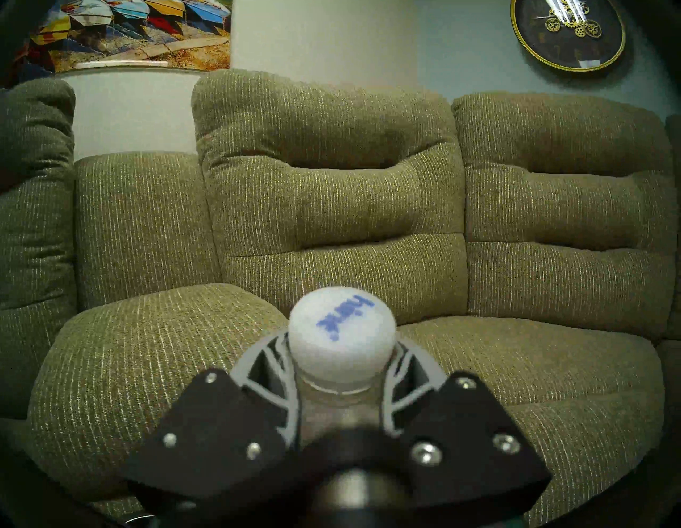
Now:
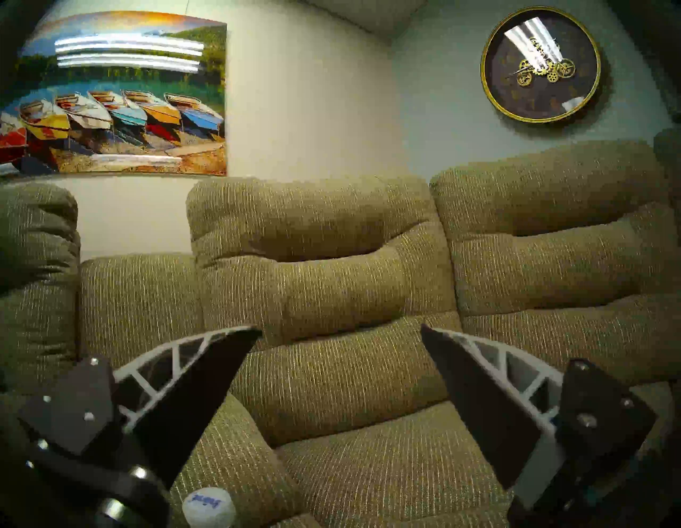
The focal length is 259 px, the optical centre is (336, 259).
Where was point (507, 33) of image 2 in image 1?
out of view
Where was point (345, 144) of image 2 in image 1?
[359, 53]
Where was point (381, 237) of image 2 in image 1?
[399, 152]
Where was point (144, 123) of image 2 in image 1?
[145, 16]
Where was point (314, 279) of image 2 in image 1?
[331, 187]
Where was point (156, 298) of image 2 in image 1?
[161, 196]
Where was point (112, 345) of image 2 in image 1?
[115, 244]
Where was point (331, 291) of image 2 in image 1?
[347, 201]
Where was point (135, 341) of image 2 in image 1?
[140, 241]
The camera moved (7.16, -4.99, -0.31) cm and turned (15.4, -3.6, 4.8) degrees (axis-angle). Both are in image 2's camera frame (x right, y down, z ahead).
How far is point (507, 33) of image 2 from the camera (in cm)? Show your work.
Same point in image 1: out of view, so can't triangulate
Depth ≈ 98.7 cm
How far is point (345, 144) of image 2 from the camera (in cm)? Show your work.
Same point in image 1: (359, 53)
Lens distortion: too large to triangulate
Depth ≈ 139.6 cm
